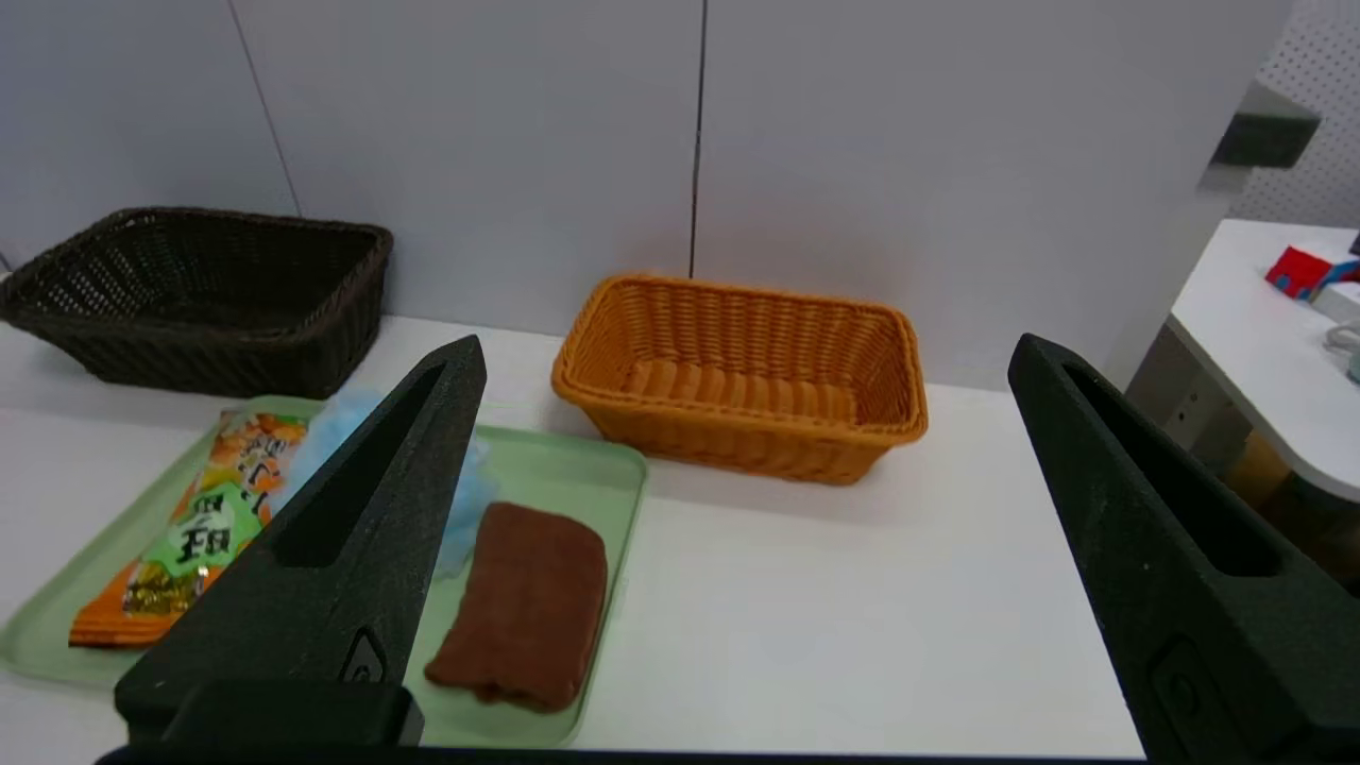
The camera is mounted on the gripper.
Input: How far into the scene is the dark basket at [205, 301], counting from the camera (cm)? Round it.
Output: around 74 cm
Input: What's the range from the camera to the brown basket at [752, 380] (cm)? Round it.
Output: around 68 cm
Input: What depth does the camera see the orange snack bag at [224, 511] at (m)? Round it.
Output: around 0.46 m
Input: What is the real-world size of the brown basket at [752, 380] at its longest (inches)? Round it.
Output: around 11 in
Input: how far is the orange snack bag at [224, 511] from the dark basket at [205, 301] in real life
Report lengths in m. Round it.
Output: around 0.39 m
